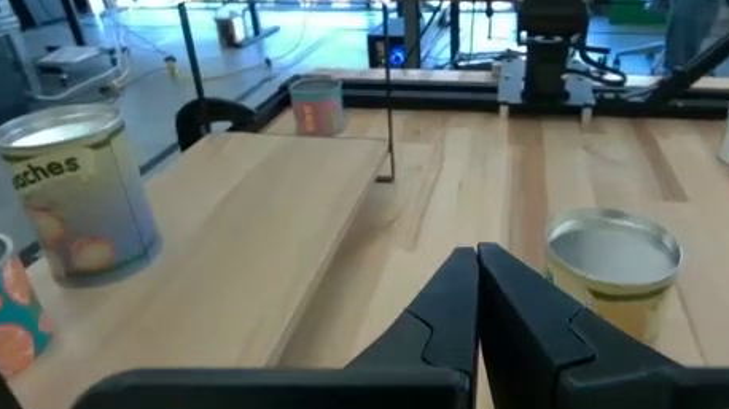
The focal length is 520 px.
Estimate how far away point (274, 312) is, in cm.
29.6
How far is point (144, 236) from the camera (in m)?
0.336
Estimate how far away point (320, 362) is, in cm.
31.8
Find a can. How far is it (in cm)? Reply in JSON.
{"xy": [61, 145], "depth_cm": 28.1}
